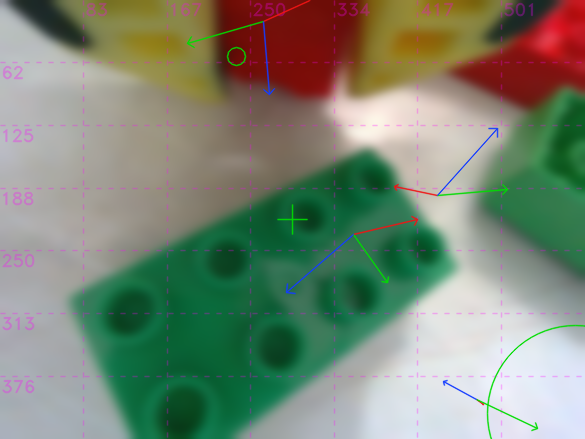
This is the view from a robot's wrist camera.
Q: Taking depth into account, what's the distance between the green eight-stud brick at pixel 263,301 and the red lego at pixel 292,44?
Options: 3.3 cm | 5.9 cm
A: 5.9 cm
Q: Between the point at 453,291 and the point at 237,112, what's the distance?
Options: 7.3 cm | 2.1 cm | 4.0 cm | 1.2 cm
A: 7.3 cm
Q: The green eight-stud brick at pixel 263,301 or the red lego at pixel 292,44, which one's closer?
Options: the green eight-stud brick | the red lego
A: the green eight-stud brick
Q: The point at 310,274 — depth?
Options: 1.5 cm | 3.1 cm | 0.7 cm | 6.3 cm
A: 6.3 cm
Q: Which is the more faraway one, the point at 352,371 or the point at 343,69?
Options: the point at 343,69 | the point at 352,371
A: the point at 343,69
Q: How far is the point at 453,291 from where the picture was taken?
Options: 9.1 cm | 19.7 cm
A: 9.1 cm
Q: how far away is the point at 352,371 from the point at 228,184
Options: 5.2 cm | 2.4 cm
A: 5.2 cm
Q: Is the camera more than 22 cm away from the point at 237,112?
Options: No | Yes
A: No
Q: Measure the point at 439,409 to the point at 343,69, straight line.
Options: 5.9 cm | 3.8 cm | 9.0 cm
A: 9.0 cm
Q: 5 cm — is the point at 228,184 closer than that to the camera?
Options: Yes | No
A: No
